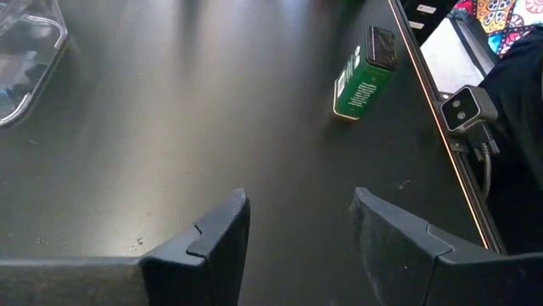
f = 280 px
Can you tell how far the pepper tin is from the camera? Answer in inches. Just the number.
10.6

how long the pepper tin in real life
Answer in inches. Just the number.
3.9

